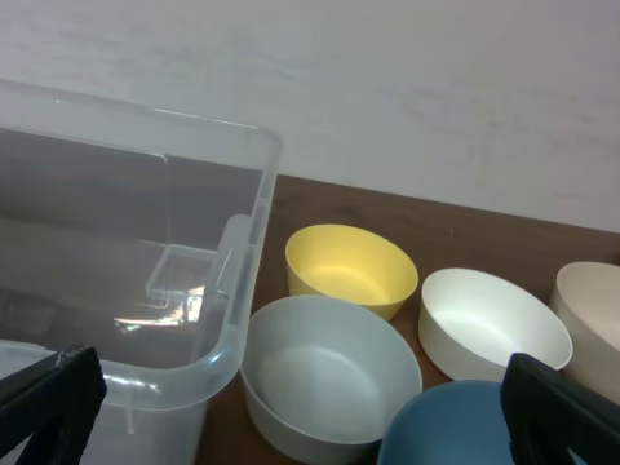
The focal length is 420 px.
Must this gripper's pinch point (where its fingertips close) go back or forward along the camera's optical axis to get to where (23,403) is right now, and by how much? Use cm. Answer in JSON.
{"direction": "back", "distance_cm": 2.6}

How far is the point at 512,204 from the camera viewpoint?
0.62m

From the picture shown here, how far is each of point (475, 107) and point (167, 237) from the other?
42.5 cm

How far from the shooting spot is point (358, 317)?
0.31 meters

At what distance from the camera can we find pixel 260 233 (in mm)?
223

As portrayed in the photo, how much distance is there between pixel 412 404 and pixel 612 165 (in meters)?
0.56

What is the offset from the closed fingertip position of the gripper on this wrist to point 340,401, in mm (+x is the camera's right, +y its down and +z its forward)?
(24, 82, 196)

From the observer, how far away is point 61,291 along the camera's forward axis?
0.32 metres

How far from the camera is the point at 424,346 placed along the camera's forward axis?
1.139 feet

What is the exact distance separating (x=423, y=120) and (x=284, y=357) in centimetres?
38.7

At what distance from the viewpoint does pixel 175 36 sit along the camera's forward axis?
1.637 feet

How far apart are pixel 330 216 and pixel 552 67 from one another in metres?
0.34

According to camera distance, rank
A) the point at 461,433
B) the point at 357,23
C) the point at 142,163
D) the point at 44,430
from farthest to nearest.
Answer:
the point at 357,23
the point at 142,163
the point at 461,433
the point at 44,430

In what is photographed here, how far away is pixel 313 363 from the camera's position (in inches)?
12.33

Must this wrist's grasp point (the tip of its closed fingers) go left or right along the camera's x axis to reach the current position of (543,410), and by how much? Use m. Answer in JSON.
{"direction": "right", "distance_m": 0.048}

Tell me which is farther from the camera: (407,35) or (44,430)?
(407,35)

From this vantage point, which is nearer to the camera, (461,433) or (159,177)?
(461,433)

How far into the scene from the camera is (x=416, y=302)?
399 mm

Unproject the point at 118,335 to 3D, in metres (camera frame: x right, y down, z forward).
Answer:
(-0.139, 0.074, 0.298)

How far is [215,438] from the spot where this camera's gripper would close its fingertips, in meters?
0.19

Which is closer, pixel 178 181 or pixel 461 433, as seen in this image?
pixel 461 433

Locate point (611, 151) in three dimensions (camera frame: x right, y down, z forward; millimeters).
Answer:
(418, -112, 589)

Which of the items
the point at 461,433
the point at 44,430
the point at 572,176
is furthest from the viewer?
the point at 572,176

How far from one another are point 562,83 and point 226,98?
432 millimetres

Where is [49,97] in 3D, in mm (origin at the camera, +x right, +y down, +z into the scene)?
(-208, -108, 325)

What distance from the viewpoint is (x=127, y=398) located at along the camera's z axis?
13.7 cm

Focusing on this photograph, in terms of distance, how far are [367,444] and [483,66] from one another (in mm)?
482
